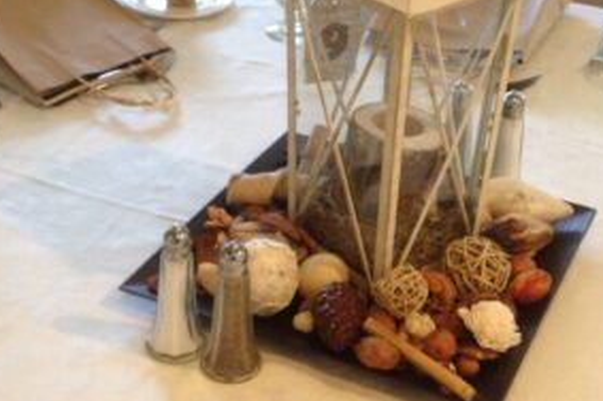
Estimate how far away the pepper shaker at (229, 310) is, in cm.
75.1
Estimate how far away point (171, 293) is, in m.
0.78
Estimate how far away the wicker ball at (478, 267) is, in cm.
80.3
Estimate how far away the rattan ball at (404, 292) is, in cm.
76.9
